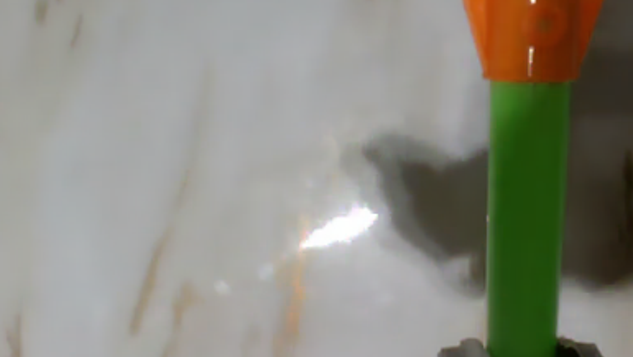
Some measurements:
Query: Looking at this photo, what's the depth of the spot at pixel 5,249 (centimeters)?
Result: 33.2 centimeters
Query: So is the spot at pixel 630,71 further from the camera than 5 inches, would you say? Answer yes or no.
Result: yes
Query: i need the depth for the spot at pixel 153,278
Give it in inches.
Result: 12.8 inches
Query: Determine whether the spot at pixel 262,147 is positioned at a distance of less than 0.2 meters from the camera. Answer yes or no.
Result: no
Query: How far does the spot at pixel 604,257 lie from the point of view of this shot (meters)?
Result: 0.297 meters
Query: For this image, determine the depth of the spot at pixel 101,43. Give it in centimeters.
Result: 31.5 centimeters
